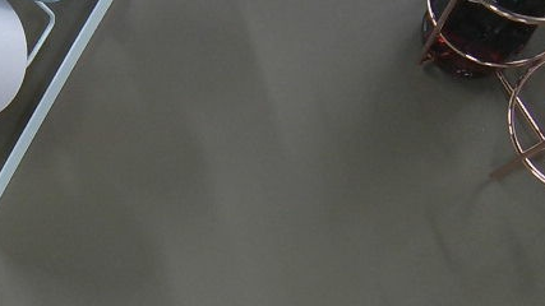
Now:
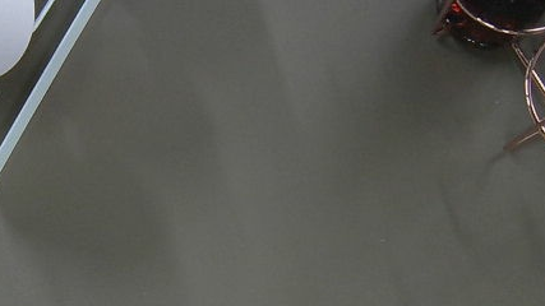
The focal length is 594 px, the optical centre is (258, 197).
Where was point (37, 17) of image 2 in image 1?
[31, 53]
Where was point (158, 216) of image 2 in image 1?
[152, 246]
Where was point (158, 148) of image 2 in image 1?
[151, 179]
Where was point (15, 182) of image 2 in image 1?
[11, 215]
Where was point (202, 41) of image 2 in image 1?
[193, 73]
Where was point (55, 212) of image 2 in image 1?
[50, 243]
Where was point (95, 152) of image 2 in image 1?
[88, 184]
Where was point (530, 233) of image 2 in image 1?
[518, 259]
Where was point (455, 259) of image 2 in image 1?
[444, 285]
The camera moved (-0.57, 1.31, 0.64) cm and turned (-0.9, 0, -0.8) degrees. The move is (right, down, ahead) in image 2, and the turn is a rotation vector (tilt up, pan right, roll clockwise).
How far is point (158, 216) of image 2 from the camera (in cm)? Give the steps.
Match in image 1: (152, 246)
Lens distortion: small
Corrected for the turn = (152, 246) rotated by (0.9, 0, 0.8) degrees = (152, 235)
Disparity in y = 235 - 216 = 19 px
Pixels from centre = 235 - 197 = 38 px
Depth = (focal length · move down - pixels from centre · move ahead) / disparity = (594 · 1.31 - 38 · 0.64) / 19 = (778.14 - 24.32) / 19 = 753.82 / 19 = 39.7 cm
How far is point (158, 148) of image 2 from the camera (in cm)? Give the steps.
Match in image 1: (151, 179)
Lens distortion: small
Corrected for the turn = (151, 179) rotated by (0.9, 0, 0.8) degrees = (151, 168)
Disparity in y = 168 - 148 = 20 px
Pixels from centre = 168 - 197 = -29 px
Depth = (focal length · move down - pixels from centre · move ahead) / disparity = (594 · 1.31 - (-29) · 0.64) / 20 = (778.14 - (-18.56)) / 20 = 796.7 / 20 = 39.8 cm
